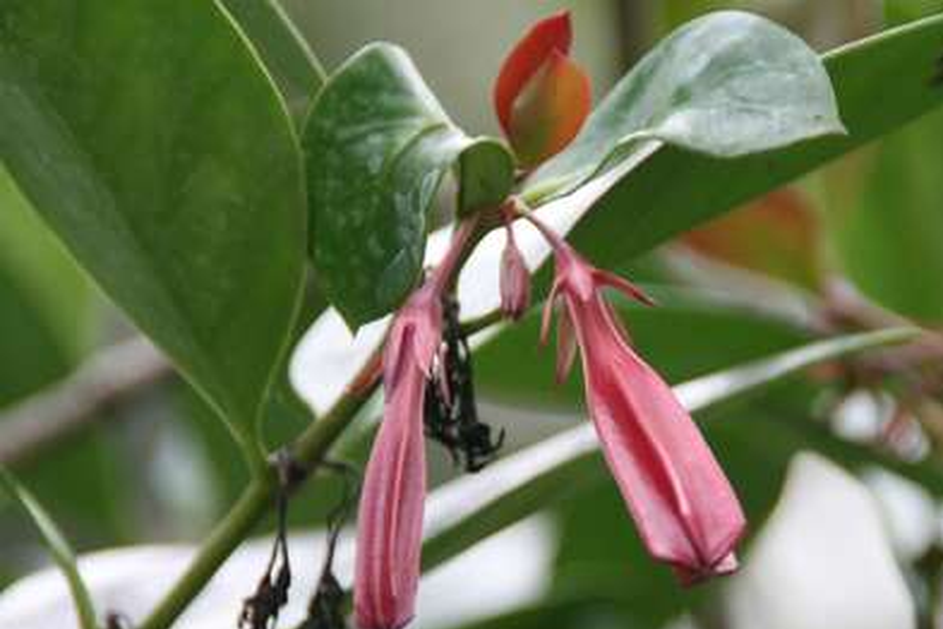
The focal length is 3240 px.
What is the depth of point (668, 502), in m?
0.25
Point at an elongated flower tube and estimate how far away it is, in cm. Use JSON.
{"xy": [644, 428], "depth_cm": 26.0}
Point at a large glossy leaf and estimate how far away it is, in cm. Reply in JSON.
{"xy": [704, 99], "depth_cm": 26.0}
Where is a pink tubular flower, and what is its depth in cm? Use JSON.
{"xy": [397, 474], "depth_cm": 25.8}
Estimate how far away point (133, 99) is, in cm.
28.8
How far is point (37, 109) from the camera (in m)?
0.29
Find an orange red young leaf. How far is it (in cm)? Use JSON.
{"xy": [541, 92], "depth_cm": 28.6}
